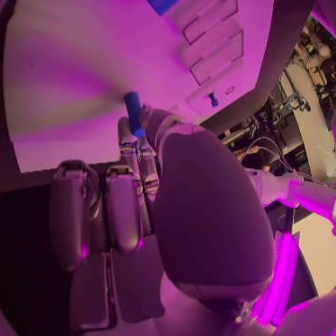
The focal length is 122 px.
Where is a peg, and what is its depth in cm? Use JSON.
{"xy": [133, 112], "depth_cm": 11.9}
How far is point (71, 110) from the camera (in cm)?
10.4
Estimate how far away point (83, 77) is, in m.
0.08
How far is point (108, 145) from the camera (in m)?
0.22
